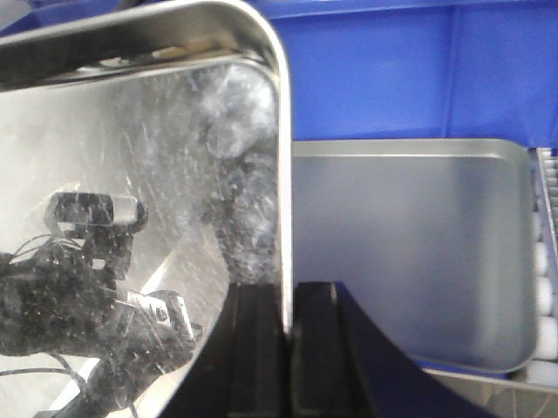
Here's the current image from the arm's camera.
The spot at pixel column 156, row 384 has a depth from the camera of 0.18 meters.
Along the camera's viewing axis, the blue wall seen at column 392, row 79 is 0.41 meters out.
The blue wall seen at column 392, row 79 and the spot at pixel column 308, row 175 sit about 0.13 meters from each other.
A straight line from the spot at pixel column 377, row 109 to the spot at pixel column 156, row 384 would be 0.35 meters long.
